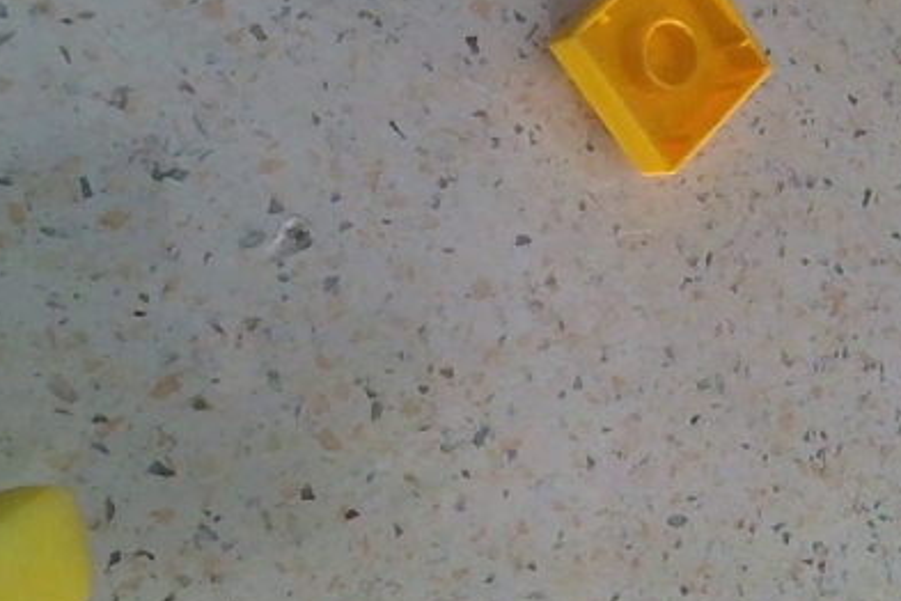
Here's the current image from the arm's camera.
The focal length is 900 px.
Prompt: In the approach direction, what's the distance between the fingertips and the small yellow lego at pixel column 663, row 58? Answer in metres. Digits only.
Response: 0.088

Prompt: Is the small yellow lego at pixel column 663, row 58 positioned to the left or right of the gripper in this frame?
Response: right

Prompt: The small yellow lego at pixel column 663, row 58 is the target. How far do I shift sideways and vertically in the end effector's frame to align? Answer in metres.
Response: 0.024 right and 0.024 up

